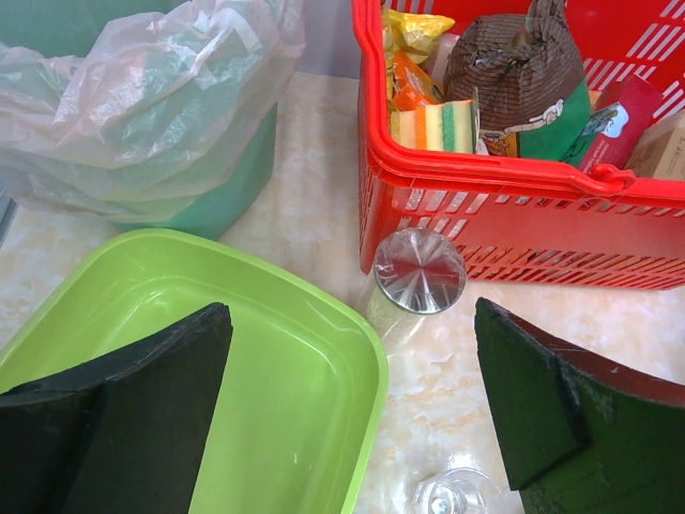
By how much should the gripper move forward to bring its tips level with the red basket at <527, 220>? 147 millimetres
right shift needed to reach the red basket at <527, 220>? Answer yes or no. yes
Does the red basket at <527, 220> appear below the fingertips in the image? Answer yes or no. no
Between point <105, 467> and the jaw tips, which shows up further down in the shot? point <105, 467>
